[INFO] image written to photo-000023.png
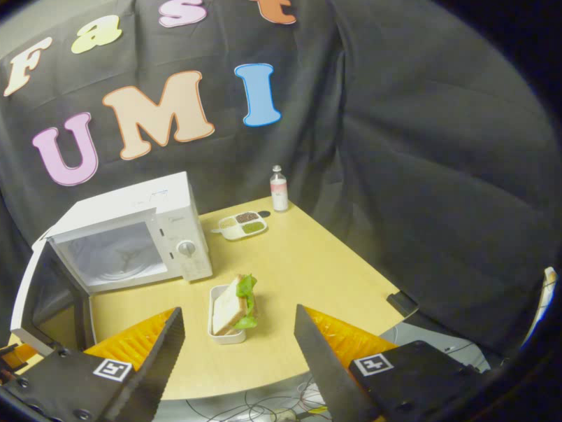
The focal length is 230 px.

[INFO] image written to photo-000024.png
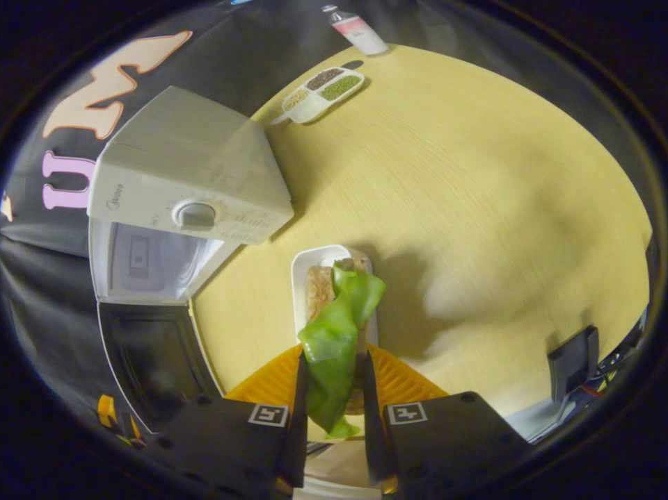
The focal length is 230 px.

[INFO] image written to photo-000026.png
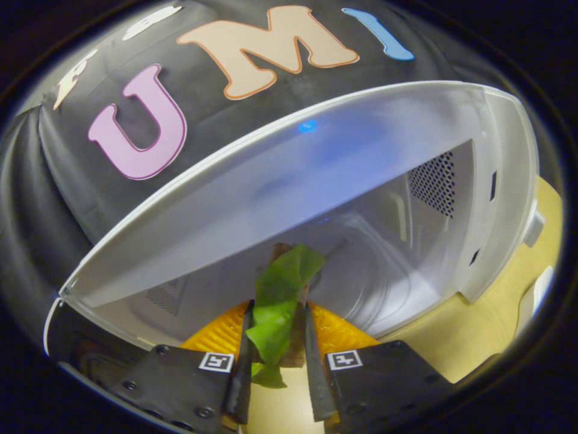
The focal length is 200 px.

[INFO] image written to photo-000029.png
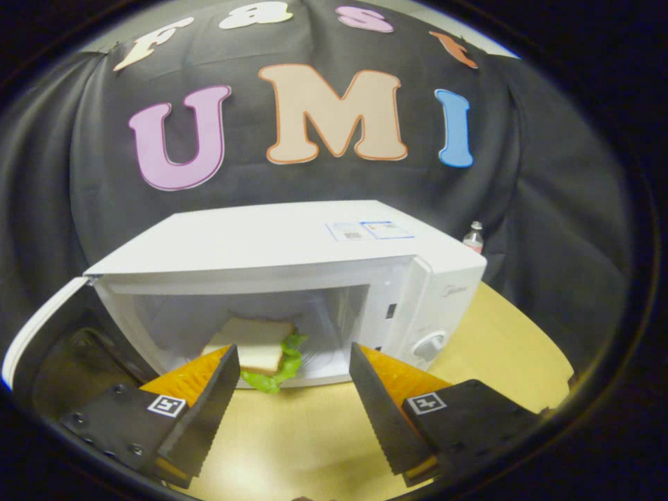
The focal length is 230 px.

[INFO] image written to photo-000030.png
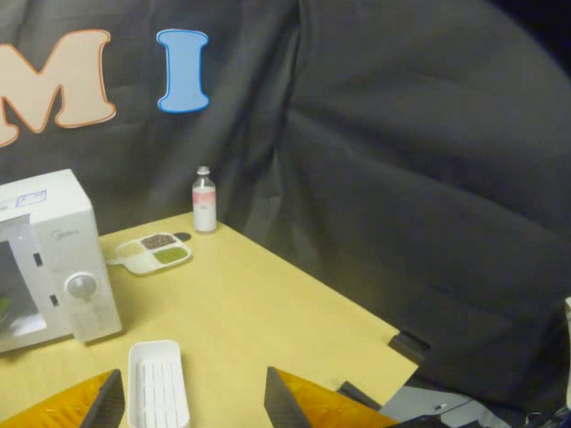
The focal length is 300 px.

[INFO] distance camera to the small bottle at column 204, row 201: 0.704 metres
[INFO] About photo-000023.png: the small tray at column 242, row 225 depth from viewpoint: 0.771 metres
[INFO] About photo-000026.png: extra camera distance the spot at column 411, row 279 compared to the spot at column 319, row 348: 0.102 metres
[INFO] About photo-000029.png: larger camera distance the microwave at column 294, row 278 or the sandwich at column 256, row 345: The sandwich
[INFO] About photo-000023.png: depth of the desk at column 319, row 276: 0.540 metres
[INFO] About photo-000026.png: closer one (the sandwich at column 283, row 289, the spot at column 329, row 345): The spot at column 329, row 345
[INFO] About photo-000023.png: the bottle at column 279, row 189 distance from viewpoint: 0.812 metres
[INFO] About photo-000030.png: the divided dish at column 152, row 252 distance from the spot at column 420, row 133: 0.816 metres
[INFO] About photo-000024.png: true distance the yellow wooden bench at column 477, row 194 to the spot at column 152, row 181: 0.289 metres
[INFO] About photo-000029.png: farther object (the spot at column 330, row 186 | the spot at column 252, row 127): The spot at column 330, row 186
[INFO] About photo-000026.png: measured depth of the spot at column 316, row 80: 0.311 metres
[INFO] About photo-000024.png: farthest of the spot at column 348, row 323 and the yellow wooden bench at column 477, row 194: The yellow wooden bench at column 477, row 194
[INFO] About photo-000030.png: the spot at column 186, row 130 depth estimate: 0.756 metres
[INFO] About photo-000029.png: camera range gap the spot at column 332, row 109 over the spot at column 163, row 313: 0.156 metres
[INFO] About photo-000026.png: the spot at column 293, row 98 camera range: 0.329 metres
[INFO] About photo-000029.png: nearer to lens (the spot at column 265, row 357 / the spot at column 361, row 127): The spot at column 265, row 357
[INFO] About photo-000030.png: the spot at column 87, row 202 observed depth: 0.288 metres
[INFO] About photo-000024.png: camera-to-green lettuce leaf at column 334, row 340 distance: 0.101 metres
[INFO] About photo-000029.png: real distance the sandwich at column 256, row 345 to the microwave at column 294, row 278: 0.148 metres
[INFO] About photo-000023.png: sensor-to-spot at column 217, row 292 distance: 0.463 metres
